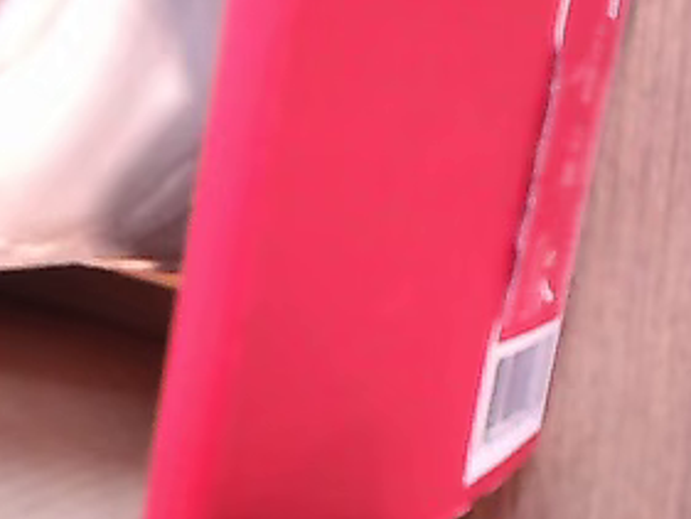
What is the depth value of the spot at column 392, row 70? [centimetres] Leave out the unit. 10.0
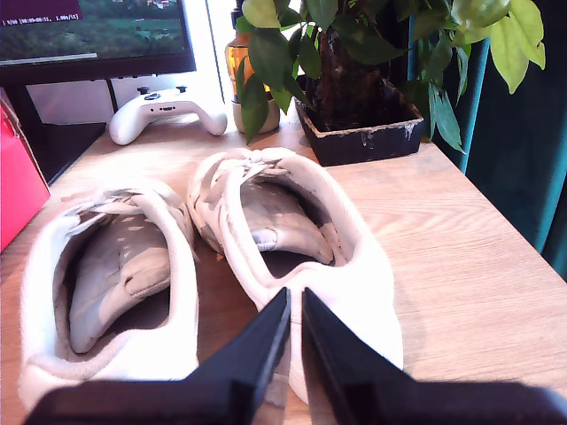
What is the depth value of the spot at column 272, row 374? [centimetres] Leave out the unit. 9.1
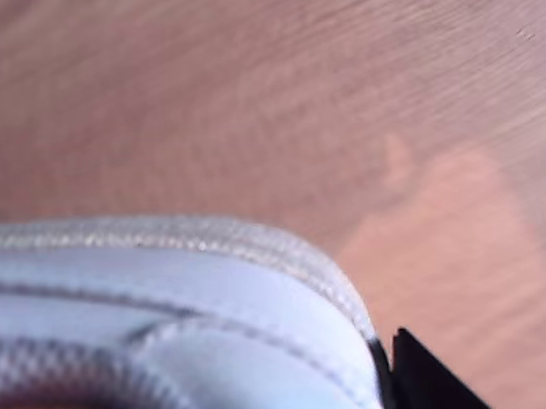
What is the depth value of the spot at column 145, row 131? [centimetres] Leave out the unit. 23.2
